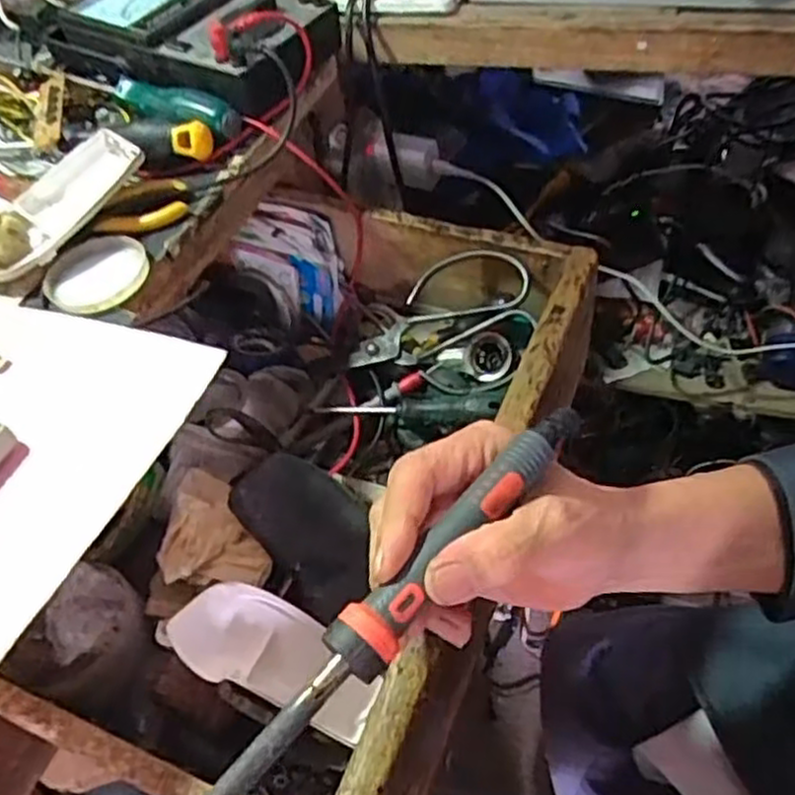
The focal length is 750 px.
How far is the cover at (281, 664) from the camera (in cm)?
40.2
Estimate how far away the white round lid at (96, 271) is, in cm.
42.0
